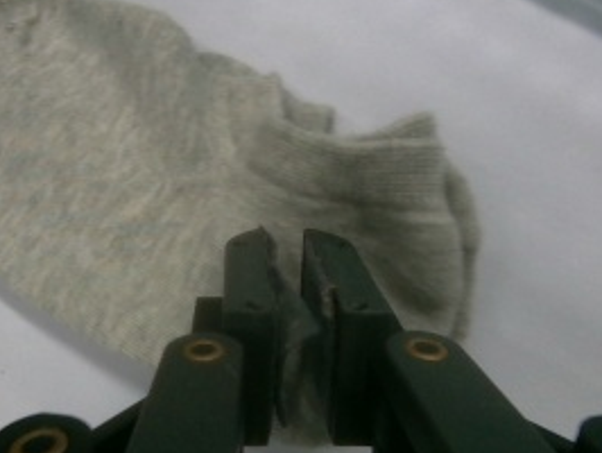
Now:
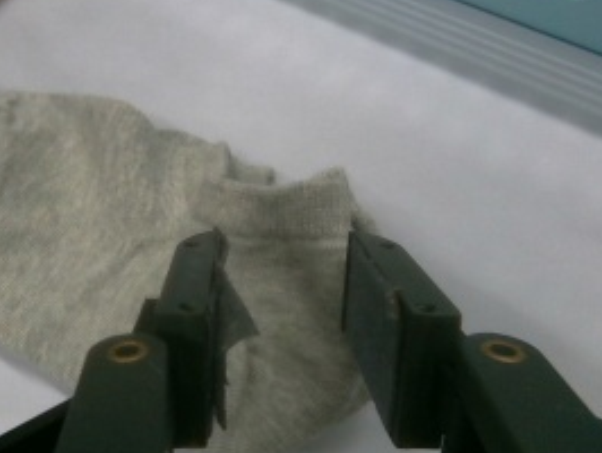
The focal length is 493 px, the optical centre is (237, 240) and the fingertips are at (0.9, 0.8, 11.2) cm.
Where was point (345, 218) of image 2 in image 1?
[440, 187]
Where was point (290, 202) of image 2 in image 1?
[374, 164]
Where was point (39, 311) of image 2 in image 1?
[61, 255]
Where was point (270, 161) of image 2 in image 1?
[330, 98]
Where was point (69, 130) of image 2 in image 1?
[91, 41]
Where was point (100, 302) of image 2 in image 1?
[135, 252]
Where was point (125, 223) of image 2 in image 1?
[165, 161]
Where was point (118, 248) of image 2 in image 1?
[156, 189]
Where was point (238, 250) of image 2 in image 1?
[301, 210]
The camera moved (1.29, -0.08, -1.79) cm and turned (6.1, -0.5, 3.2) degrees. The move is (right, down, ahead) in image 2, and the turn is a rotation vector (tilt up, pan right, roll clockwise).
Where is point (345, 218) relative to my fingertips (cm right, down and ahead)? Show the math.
Match in image 1: (440, 187)
Lens distortion: small
Corrected for the turn = (440, 187) rotated by (-6.1, 0.5, -3.2) degrees = (442, 228)
Disparity in x = 442 − 345 = 97 px
Pixels from centre = 442 − 237 = 205 px
Depth = (focal length × move right − pixels from centre × move ahead) ÷ disparity = (493 × 1.29 − 205 × (-1.79)) ÷ 97 = (635.97 − (-366.95)) ÷ 97 = 1002.92 ÷ 97 = 10.3 cm
Right of the camera = (x − centre x) × depth ÷ focal length = (345 − 237) × 10.3 ÷ 493 = 2.3 cm
Down from the camera = (y − centre y) × depth ÷ focal length = (218 − 240) × 10.3 ÷ 493 = -0.5 cm
From the fingertips = (right, down, depth) − fingertips = (2.3, -0.5, 10.3) − (0.9, 0.8, 11.2) = (1.4, -1.3, -0.9) cm
Would the fingertips close on that exact spot? maybe
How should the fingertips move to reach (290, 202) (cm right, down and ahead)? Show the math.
Match in image 1: (374, 164)
Lens distortion: small
Corrected for the turn = (374, 164) rotated by (-6.1, 0.5, -3.2) degrees = (374, 209)
Disparity in x = 374 − 290 = 84 px
Pixels from centre = 374 − 237 = 137 px
Depth = (focal length × move right − pixels from centre × move ahead) ÷ disparity = (493 × 1.29 − 137 × (-1.79)) ÷ 84 = (635.97 − (-245.23)) ÷ 84 = 881.2 ÷ 84 = 10.5 cm
Right of the camera = (x − centre x) × depth ÷ focal length = (290 − 237) × 10.5 ÷ 493 = 1.1 cm
Down from the camera = (y − centre y) × depth ÷ focal length = (202 − 240) × 10.5 ÷ 493 = -0.8 cm
From the fingertips = (right, down, depth) − fingertips = (1.1, -0.8, 10.5) − (0.9, 0.8, 11.2) = (0.2, -1.6, -0.7) cm
Would the fingertips close on that exact spot? maybe
